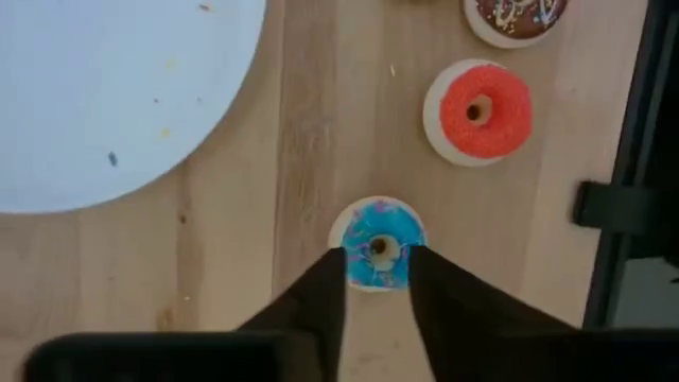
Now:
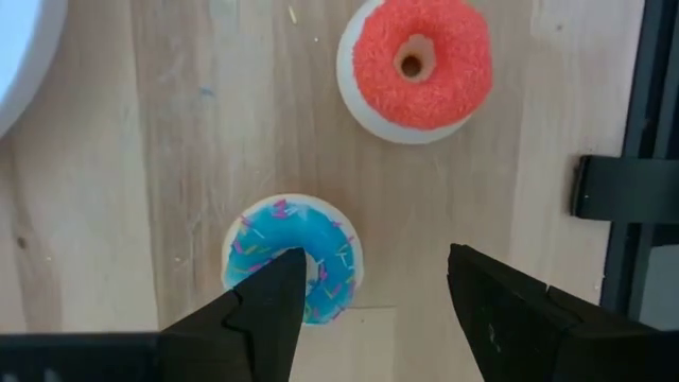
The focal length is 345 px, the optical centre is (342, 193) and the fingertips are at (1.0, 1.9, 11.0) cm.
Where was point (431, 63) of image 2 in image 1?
[488, 113]
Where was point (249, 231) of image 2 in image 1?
[360, 220]
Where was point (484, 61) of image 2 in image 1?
[527, 116]
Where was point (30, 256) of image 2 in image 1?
[187, 228]
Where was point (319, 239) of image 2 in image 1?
[405, 229]
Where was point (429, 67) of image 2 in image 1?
[486, 115]
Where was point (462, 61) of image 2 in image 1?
[512, 115]
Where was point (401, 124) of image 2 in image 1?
[468, 154]
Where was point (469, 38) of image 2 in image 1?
[518, 100]
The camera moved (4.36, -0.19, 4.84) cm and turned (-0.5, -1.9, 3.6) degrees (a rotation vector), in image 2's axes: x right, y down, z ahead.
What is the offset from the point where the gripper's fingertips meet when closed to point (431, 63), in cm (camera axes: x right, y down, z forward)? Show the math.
Same point in image 1: (488, 113)
Lens distortion: small
Without the rotation = (488, 113) rotated by (0.5, 1.9, -3.6) degrees = (496, 99)
Shift in x = 496 - 431 = 65 px
Pixels from centre = 496 - 342 = 154 px
Depth = (focal length * move right - pixels from centre * move ahead) / shift = (345 * 4.36 - 154 * 4.84) / 65 = (1504.2 - 745.36) / 65 = 758.84 / 65 = 11.7 cm
Right of the camera = (x - centre x) * depth / focal length = (431 - 342) * 11.7 / 345 = 3.0 cm
Down from the camera = (y - centre y) * depth / focal length = (63 - 193) * 11.7 / 345 = -4.4 cm
Offset = (right, down, depth) - fingertips = (3.0, -4.4, 11.7) - (1.0, 1.9, 11.0) = (2.0, -6.3, 0.7) cm
Between the fingers? no
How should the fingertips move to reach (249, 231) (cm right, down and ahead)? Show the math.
Same point in image 1: (360, 220)
Lens distortion: small
Without the rotation = (360, 220) rotated by (0.5, 1.9, -3.6) degrees = (373, 215)
Shift in x = 373 - 249 = 124 px
Pixels from centre = 373 - 342 = 31 px
Depth = (focal length * move right - pixels from centre * move ahead) / shift = (345 * 4.36 - 31 * 4.84) / 124 = (1504.2 - 150.04) / 124 = 1354.16 / 124 = 10.9 cm
Right of the camera = (x - centre x) * depth / focal length = (249 - 342) * 10.9 / 345 = -2.9 cm
Down from the camera = (y - centre y) * depth / focal length = (231 - 193) * 10.9 / 345 = 1.2 cm
Offset = (right, down, depth) - fingertips = (-2.9, 1.2, 10.9) - (1.0, 1.9, 11.0) = (-3.9, -0.7, -0.1) cm
Between the fingers? maybe
